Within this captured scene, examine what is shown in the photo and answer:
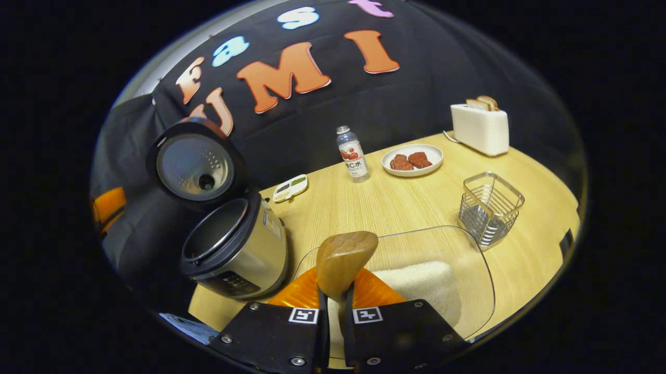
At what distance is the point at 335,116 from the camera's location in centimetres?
63.1

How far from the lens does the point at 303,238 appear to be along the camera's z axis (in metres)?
0.402

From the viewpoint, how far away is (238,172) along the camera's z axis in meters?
0.321

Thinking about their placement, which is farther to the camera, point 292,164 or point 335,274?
point 292,164

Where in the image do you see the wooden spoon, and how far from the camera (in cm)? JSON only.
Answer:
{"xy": [344, 259], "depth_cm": 8.3}

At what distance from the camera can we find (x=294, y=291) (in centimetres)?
9.0

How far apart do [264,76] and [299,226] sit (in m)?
0.696

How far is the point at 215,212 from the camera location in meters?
0.353

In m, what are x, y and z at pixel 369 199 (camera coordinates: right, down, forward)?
(0.094, 0.026, 0.437)

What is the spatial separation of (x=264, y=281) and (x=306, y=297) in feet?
0.652

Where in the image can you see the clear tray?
[468,249]

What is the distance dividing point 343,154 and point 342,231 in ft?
0.834

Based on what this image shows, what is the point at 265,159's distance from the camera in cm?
75.5

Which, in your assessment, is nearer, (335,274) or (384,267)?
(335,274)

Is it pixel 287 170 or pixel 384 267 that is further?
pixel 287 170

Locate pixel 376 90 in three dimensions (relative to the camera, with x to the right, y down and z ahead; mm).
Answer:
(174, -463, 549)

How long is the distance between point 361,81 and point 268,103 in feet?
1.319

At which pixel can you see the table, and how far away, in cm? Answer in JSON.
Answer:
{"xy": [395, 200], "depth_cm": 39.0}

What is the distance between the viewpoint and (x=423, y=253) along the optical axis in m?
0.239

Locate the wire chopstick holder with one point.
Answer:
(490,208)

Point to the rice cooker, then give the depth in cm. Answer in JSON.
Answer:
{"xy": [237, 249], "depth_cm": 19.8}

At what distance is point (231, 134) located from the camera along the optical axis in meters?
0.661
